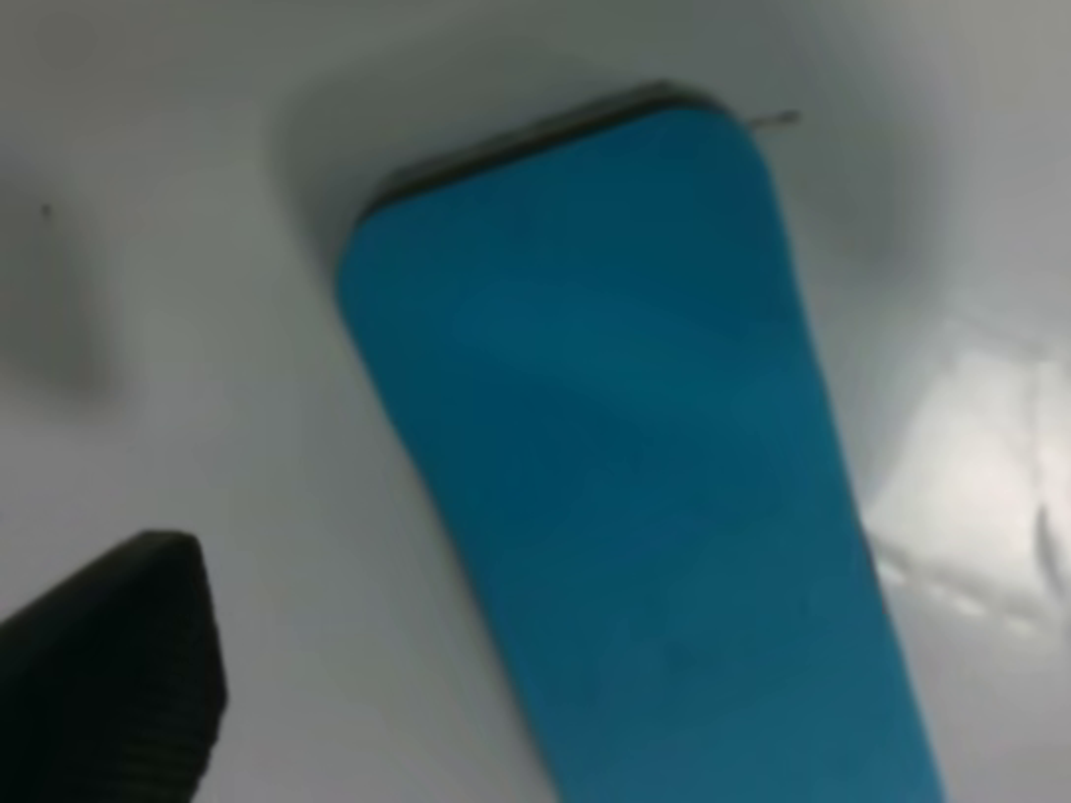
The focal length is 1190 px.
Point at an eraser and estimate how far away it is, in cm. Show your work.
Location: (630, 451)
Opposite edges: (454, 542), (835, 435)
Size in the image = √((835 - 454)² + (542 - 435)²) = 396 px
Real size ≈ 4.8 cm
Distance from the camera = focal length · real size / size in the image = 1190 · 4.8 / 396 = 14.4 cm
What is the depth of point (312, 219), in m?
0.140
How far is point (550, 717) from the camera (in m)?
0.152
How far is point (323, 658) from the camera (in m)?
0.113
